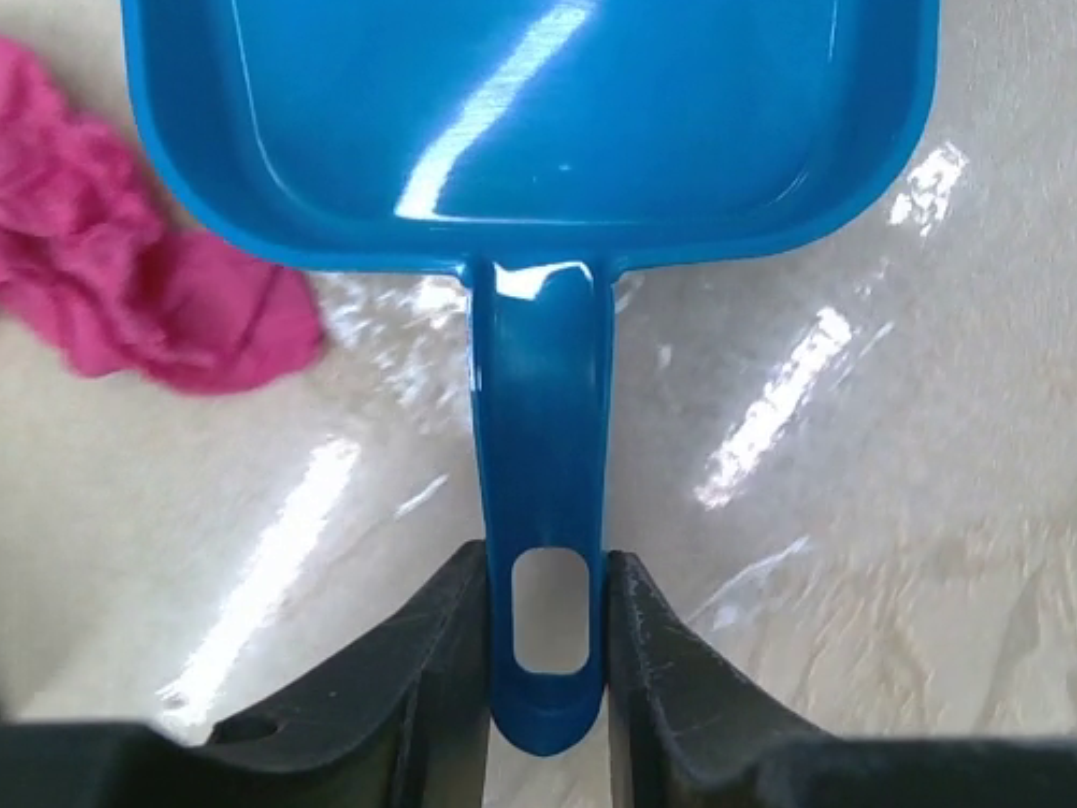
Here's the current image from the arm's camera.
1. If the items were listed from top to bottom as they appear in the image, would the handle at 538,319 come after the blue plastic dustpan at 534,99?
yes
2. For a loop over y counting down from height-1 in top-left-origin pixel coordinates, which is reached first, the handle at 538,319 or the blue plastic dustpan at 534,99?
the handle
